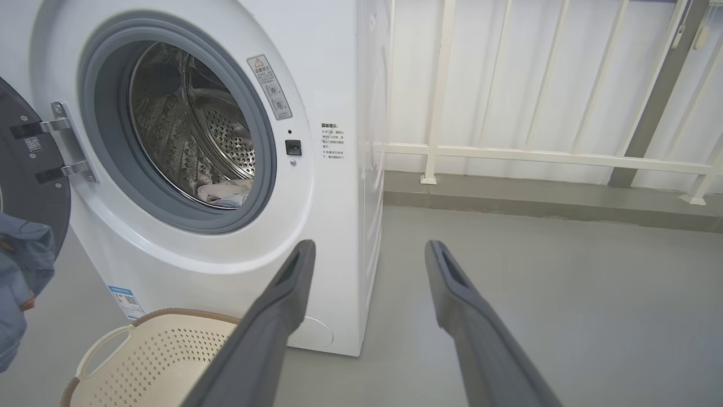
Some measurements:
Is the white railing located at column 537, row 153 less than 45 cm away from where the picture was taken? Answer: No
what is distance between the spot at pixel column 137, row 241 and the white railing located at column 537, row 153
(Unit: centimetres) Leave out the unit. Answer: 122.9
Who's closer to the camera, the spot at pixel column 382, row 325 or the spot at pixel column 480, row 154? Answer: spot at pixel column 382, row 325
